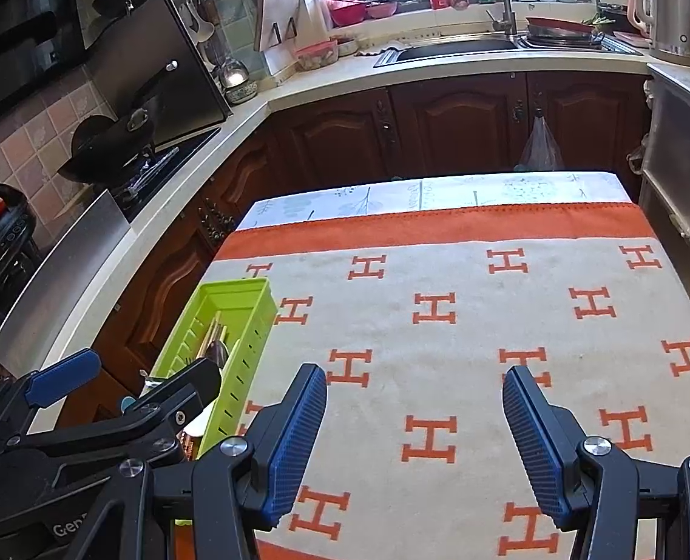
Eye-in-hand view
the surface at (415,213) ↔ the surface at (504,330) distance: 0.248 meters
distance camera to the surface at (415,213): 0.541 meters
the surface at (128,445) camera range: 0.097 meters
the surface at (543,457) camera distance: 0.073 meters
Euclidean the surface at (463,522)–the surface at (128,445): 0.254 meters
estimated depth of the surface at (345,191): 0.657 meters
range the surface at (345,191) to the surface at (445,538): 0.562 meters
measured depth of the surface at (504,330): 0.353 meters
